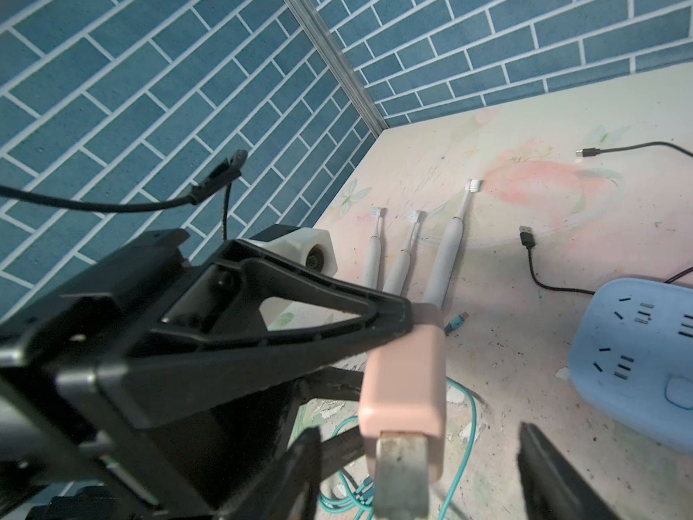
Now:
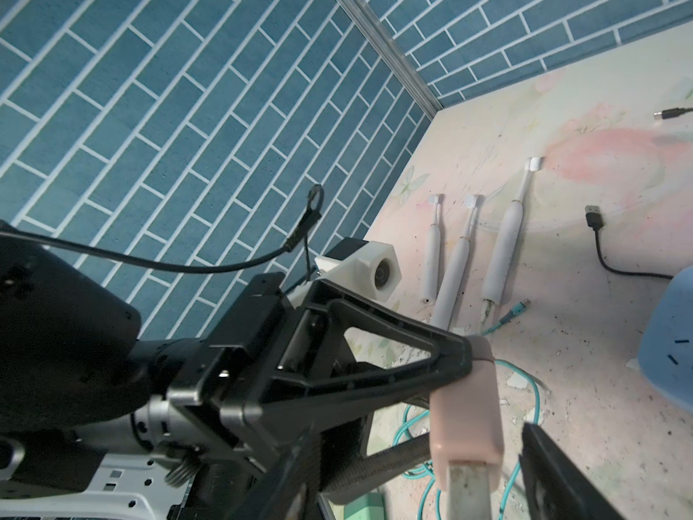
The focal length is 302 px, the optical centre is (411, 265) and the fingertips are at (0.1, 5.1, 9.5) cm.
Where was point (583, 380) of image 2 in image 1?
[517, 392]
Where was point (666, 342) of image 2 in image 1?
[592, 350]
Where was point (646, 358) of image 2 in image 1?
[575, 367]
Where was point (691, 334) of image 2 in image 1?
[612, 343]
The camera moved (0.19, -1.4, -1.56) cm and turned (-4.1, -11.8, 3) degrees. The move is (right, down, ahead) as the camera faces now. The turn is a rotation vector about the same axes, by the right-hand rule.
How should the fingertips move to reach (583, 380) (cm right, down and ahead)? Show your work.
Same point in image 1: (517, 392)
Lens distortion: small
Without the rotation = (517, 392) rotated by (4.1, 11.8, -3) degrees = (596, 371)
Disparity in x = 596 − 583 = 13 px
Pixels from centre = 596 − 411 = 185 px
Depth = (focal length × move right − pixels from centre × move ahead) ÷ disparity = (302 × 0.19 − 185 × (-1.56)) ÷ 13 = (57.38 − (-288.6)) ÷ 13 = 345.98 ÷ 13 = 26.6 cm
Right of the camera ≈ 15.1 cm
Down from the camera ≈ 9.4 cm
Offset = (right, down, depth) − fingertips = (15.1, 9.4, 26.6) − (0.1, 5.1, 9.5) = (15.0, 4.3, 17.1) cm
Would closing now pinch that exact spot? no
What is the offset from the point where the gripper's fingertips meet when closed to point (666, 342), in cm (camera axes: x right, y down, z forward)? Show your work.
Same point in image 1: (592, 350)
Lens distortion: small
Without the rotation = (592, 350) rotated by (4.1, 11.8, -3) degrees = (690, 326)
Disparity in x = 690 − 666 = 24 px
Pixels from centre = 690 − 411 = 279 px
Depth = (focal length × move right − pixels from centre × move ahead) ÷ disparity = (302 × 0.19 − 279 × (-1.56)) ÷ 24 = (57.38 − (-435.24)) ÷ 24 = 492.62 ÷ 24 = 20.5 cm
Right of the camera ≈ 17.3 cm
Down from the camera ≈ 4.8 cm
Offset = (right, down, depth) − fingertips = (17.3, 4.8, 20.5) − (0.1, 5.1, 9.5) = (17.2, -0.3, 11.0) cm
Would closing now pinch that exact spot? no
